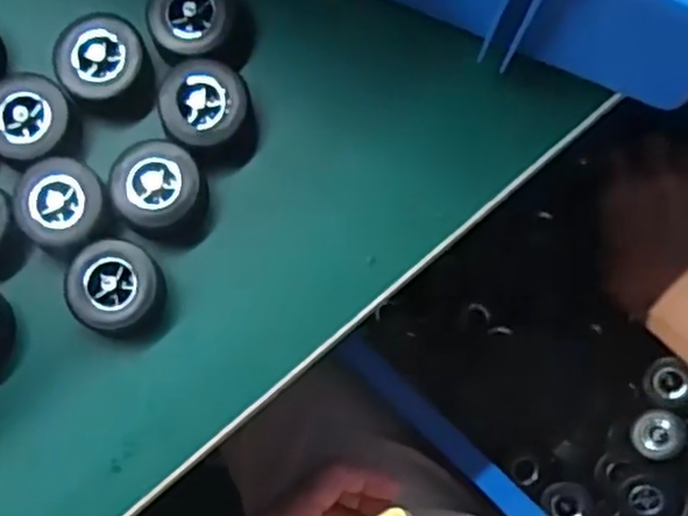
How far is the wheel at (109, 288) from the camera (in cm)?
30.3
